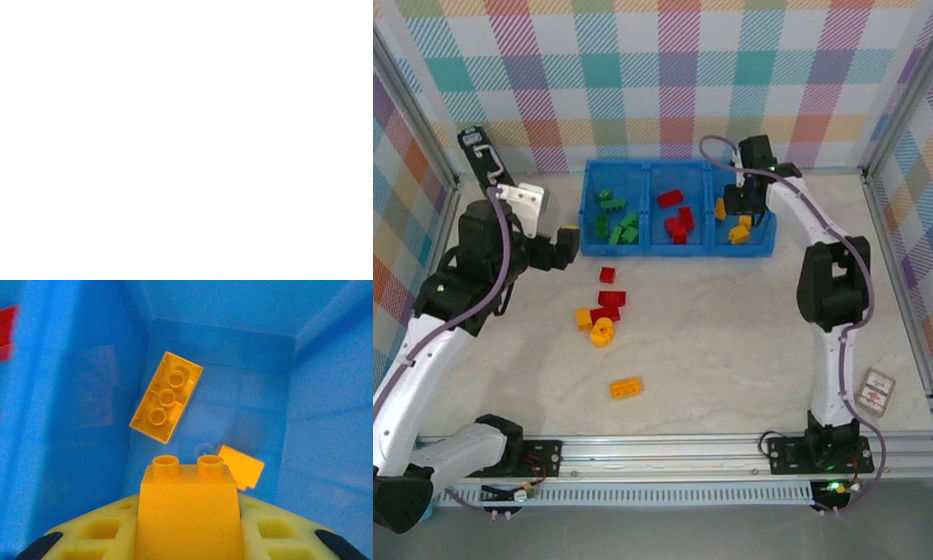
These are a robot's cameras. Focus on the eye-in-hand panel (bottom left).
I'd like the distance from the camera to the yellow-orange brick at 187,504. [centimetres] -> 6.7 centimetres
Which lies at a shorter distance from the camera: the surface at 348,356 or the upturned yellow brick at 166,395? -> the surface at 348,356
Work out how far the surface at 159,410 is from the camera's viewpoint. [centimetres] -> 17.5 centimetres
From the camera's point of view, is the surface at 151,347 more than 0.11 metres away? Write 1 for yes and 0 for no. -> 1
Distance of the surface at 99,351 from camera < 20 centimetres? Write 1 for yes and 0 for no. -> 1
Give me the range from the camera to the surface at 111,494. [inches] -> 6.5 inches
